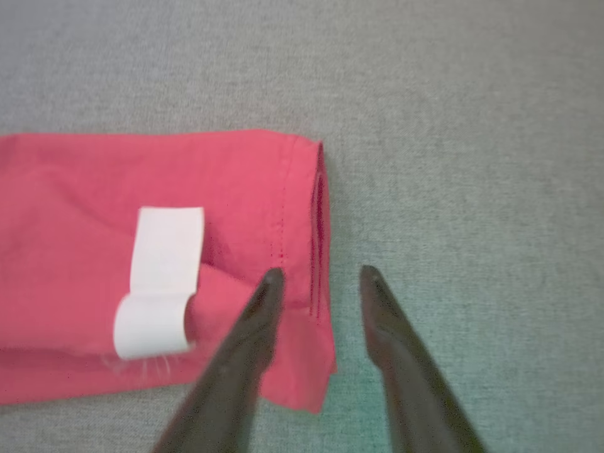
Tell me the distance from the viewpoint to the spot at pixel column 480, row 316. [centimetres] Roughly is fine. approx. 13 centimetres
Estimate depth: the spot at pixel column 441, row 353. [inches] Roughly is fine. approx. 5 inches
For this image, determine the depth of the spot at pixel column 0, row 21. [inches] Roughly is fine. approx. 9 inches
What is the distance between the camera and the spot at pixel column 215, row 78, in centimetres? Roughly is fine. approx. 18 centimetres
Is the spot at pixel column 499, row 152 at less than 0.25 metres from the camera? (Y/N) Y
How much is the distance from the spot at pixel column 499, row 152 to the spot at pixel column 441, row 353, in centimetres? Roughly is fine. approx. 11 centimetres
